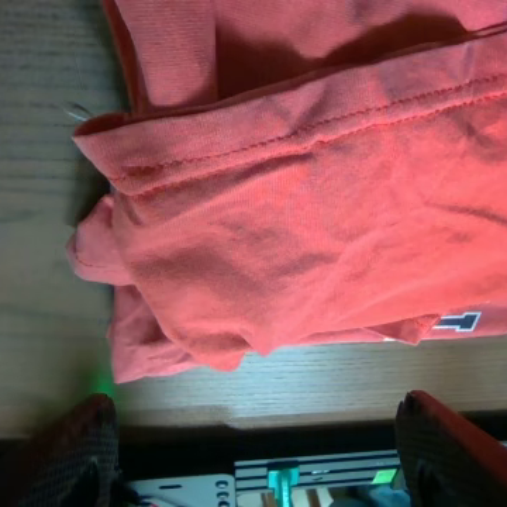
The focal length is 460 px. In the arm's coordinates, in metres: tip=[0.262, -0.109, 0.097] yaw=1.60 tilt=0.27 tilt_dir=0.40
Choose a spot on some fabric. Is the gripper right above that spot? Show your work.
Fabric: pixel (385, 162)
Spot straight below the gripper: (234, 218)
Gap right in the image ~ 0.049 m
Gap up in the image ~ 0.014 m
Image right, in the arm's axes = (cos(yaw), sin(yaw)) = (cos(1.60), sin(1.60)) = (-0.029, 1.000)
Image up, in the arm's axes = (-sin(yaw), cos(yaw)) = (-1.000, -0.029)
Move = gap right * image right + gap up * image up = 0.049 * (-0.029, 1.000) + 0.014 * (-1.000, -0.029) = (-0.015, 0.049) m
New position = tip + move = (0.262, -0.109) + (-0.015, 0.049) = (0.247, -0.060) m
Length of the move = sqrt((-0.015)**2 + 0.049**2) = 0.051 m
Lined up (within 0.02 m)? 0.051 >= 0.02, so no
